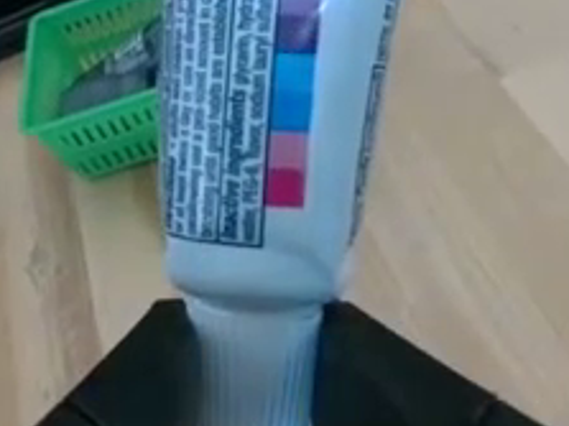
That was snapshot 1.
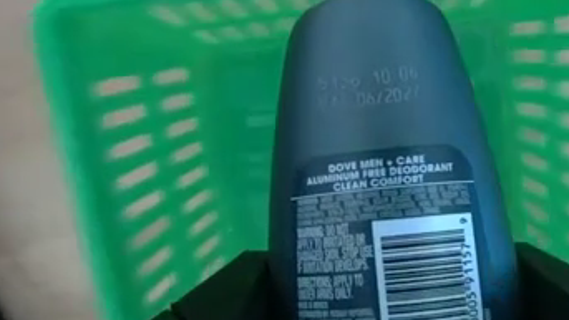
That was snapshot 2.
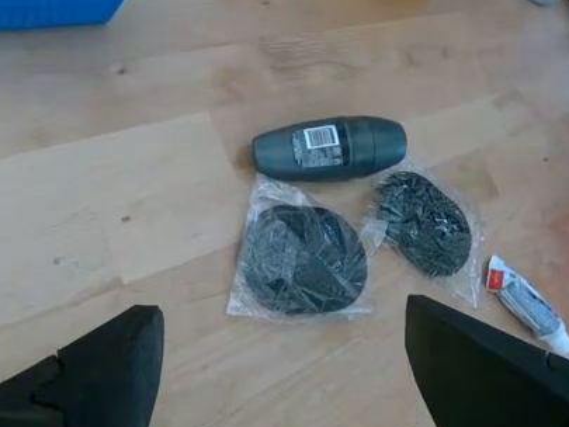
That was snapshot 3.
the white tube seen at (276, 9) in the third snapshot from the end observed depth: 8.7 centimeters.
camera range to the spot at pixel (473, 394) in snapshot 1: 8.1 centimeters.
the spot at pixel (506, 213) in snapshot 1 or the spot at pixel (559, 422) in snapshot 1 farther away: The spot at pixel (506, 213) in snapshot 1.
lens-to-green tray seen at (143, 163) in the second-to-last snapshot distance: 14.4 centimeters.
